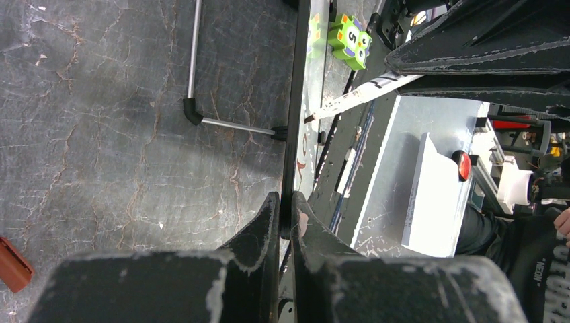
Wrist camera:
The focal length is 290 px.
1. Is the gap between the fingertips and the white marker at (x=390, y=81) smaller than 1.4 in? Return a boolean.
false
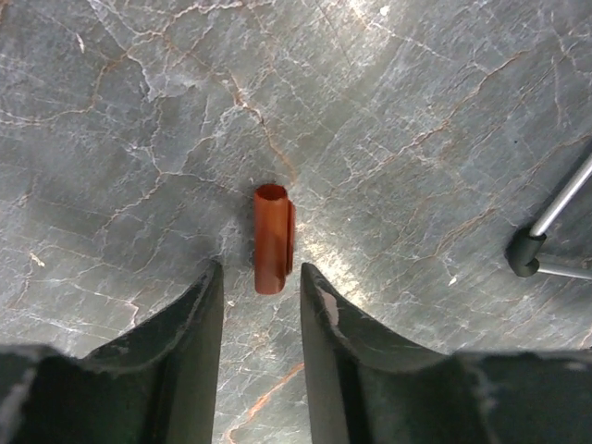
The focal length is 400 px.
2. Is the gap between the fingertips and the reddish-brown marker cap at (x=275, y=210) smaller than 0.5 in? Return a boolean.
false
